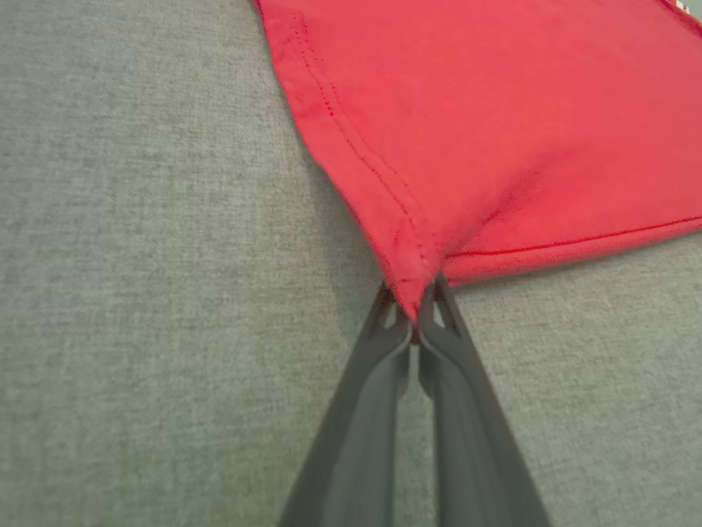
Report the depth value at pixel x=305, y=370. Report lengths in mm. Around 99 mm.
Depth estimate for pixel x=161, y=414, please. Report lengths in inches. 3.6 in or so.
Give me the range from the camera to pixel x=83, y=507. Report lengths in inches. Roughly 3.2 in from the viewpoint.
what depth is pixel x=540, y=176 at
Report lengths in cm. Roughly 14.7 cm.
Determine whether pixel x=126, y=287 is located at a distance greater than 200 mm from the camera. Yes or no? No.
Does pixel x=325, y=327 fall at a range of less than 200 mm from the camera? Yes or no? Yes.
